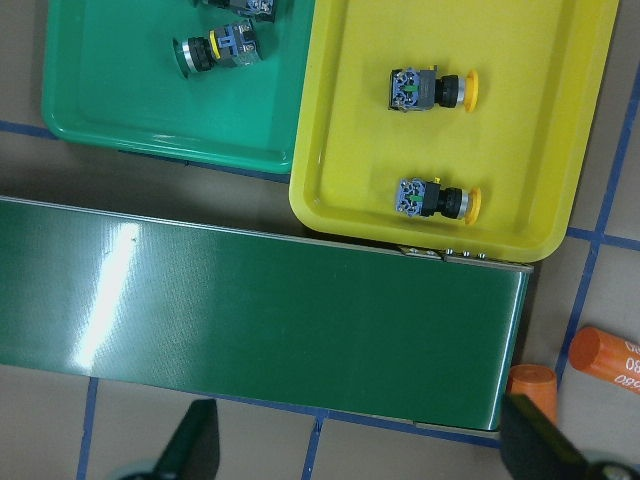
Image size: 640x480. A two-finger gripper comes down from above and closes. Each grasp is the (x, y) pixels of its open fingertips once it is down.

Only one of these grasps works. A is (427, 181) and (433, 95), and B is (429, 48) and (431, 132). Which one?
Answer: B

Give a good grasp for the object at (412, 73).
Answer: [[426, 123], [431, 58]]

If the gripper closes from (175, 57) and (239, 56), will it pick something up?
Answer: No

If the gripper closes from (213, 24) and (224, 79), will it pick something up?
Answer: Yes

